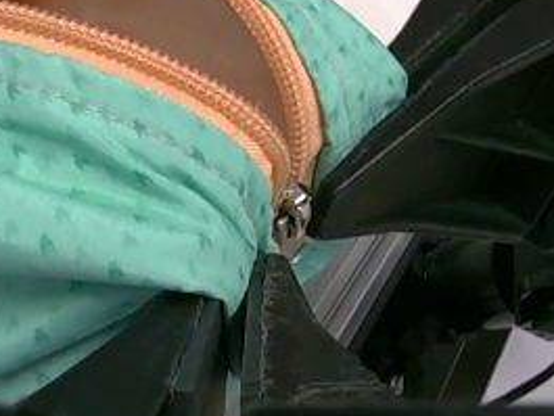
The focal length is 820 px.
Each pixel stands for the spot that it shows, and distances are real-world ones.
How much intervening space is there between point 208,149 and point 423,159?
0.061m

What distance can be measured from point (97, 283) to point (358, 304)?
1.234ft

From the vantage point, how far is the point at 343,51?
160mm

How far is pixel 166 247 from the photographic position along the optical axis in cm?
11.8

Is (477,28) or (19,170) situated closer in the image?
(19,170)

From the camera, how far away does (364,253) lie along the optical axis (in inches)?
19.68

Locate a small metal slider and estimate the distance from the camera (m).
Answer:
[291, 220], 0.154 m

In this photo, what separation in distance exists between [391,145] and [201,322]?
0.070 meters

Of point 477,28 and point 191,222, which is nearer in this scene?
point 191,222

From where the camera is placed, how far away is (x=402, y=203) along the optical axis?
0.177 metres

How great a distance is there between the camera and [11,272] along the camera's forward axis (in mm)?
120

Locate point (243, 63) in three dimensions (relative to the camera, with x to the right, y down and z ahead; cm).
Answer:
(-0.6, -2.6, 14.7)

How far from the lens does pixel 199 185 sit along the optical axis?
126mm

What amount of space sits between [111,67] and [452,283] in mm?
407

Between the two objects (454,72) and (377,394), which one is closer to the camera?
(377,394)

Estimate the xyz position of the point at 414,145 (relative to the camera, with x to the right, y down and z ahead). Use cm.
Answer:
(2.8, -1.3, 16.9)

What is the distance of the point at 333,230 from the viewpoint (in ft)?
0.536

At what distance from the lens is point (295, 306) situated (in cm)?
11.4
